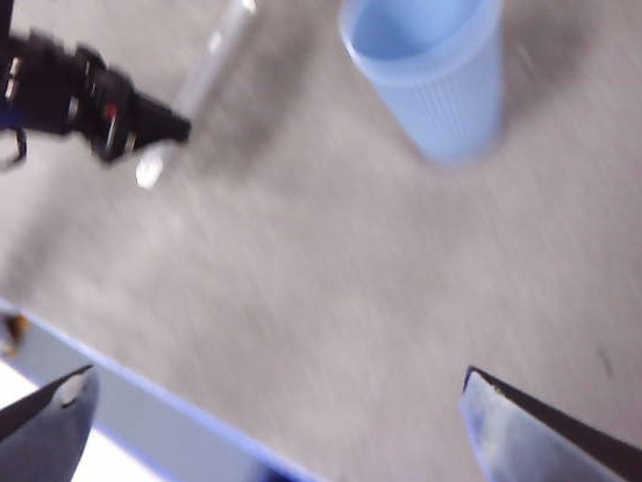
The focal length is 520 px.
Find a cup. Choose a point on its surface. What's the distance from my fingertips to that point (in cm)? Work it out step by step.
Where the fingertips would meet: at (283, 379), depth ~ 13.4 cm
Cup: at (433, 73), depth ~ 25.9 cm
Forward = object depth - fingertip depth = 25.9 - 13.4 = 12.5 cm
Right of the fingertips ~ 7.4 cm
Down from the fingertips ~ -12.6 cm
Distance = sqrt(forward**2 + right**2 + down**2) = sqrt(12.5**2 + 7.4**2 + (-12.6)**2) = 19.2 cm
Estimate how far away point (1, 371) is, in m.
0.509
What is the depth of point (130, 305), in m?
0.457
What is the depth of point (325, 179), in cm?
40.5
